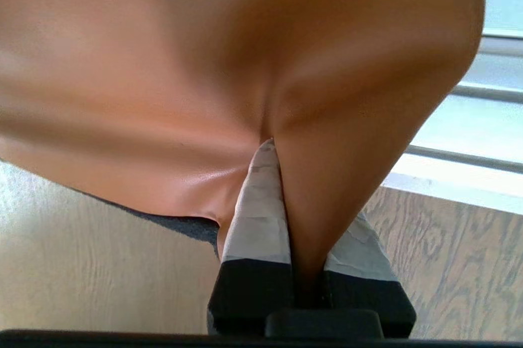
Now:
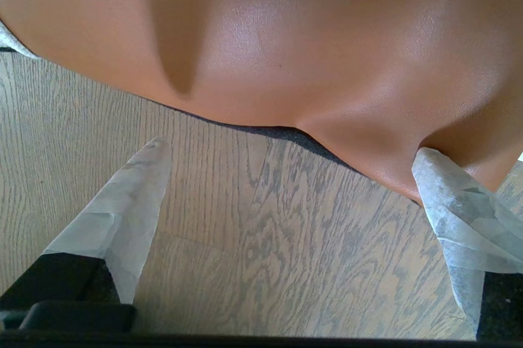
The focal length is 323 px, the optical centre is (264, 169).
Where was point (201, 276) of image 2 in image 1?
out of view
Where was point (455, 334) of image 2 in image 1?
out of view
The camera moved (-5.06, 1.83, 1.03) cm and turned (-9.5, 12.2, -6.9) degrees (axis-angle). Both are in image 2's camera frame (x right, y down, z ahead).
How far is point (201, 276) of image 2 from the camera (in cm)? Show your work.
Match in image 1: out of view, so can't triangulate
Depth ≈ 39.1 cm
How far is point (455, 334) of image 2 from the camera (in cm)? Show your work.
Match in image 1: out of view, so can't triangulate
Depth ≈ 39.6 cm
